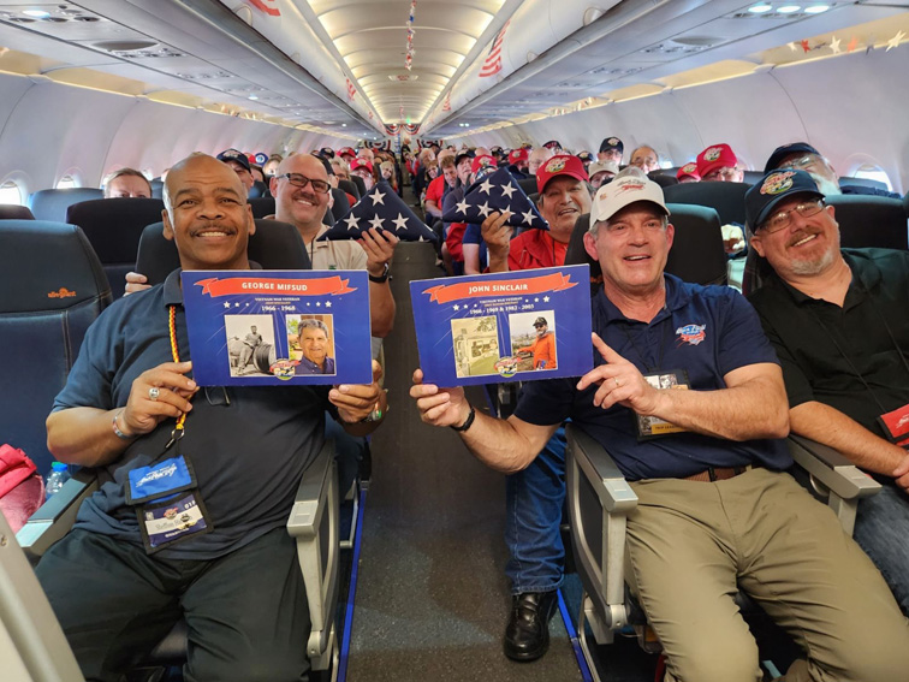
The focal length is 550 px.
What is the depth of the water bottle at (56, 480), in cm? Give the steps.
Edge pixels: (61, 462), (48, 500)
Actual size: about 15.7 cm
Size in pixels = sqrt((61 - 48)^2 + (500 - 462)^2) = 40 px
Distance = focal length * actual size / size in pixels = 550 * 15.7 / 40 = 215.9 cm
